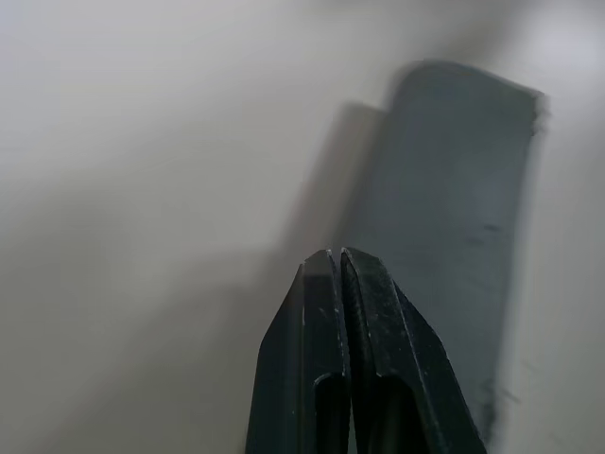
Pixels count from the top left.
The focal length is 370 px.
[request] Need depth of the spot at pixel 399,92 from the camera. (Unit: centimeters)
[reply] 16.7 centimeters.
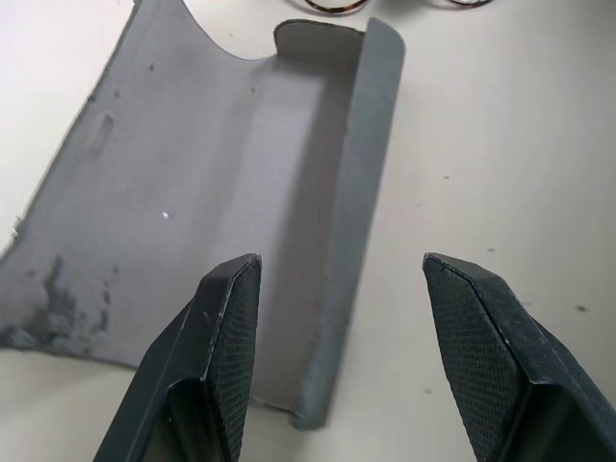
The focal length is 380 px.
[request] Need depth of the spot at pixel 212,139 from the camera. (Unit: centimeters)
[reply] 16.9 centimeters.
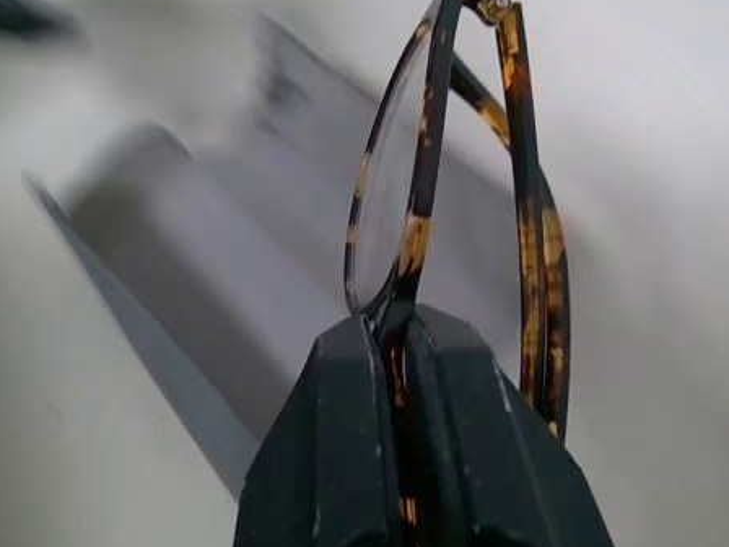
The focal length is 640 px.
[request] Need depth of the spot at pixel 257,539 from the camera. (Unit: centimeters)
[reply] 5.9 centimeters.
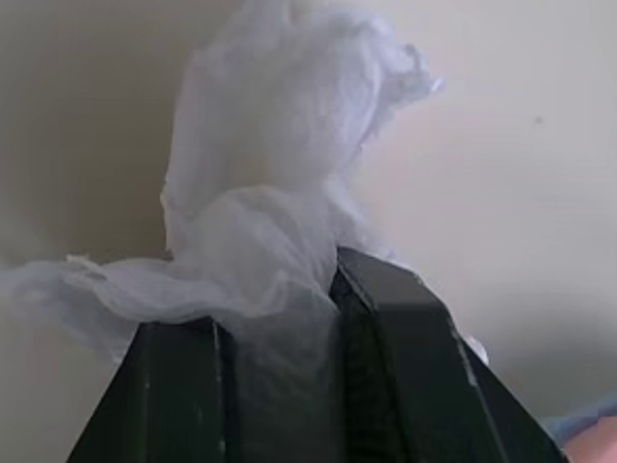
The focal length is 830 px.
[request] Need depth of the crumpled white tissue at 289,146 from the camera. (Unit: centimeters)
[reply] 9.7 centimeters.
